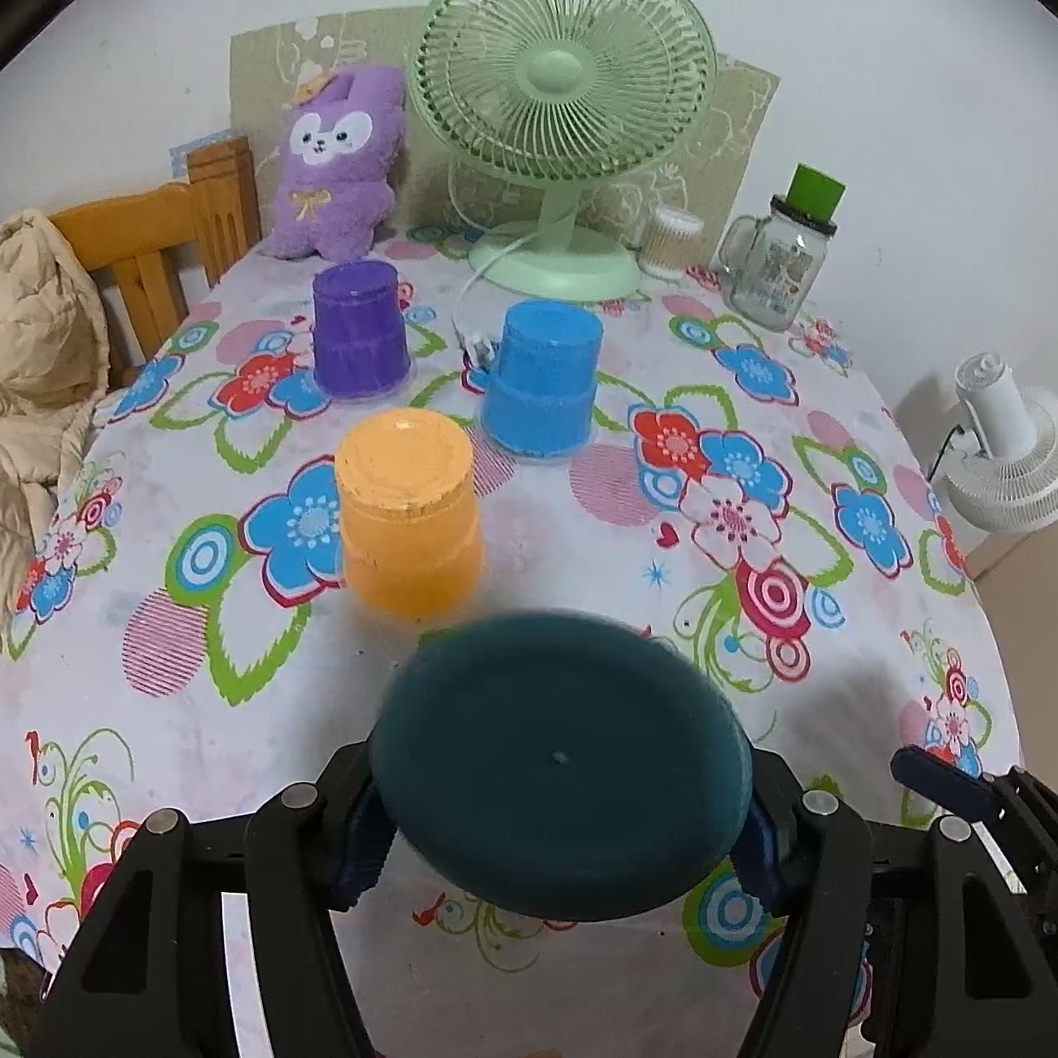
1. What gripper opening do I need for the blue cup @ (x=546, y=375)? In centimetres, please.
Maybe 6.2 cm.
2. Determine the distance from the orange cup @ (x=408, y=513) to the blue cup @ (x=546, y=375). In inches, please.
About 4.7 in.
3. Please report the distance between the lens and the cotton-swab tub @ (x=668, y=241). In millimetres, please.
Approximately 435 mm.
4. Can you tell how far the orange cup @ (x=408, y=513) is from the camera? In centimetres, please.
The orange cup @ (x=408, y=513) sits about 16.9 cm away.
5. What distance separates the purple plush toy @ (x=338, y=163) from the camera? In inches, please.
12.7 in from the camera.
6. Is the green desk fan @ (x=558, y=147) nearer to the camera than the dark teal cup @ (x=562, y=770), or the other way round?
the dark teal cup
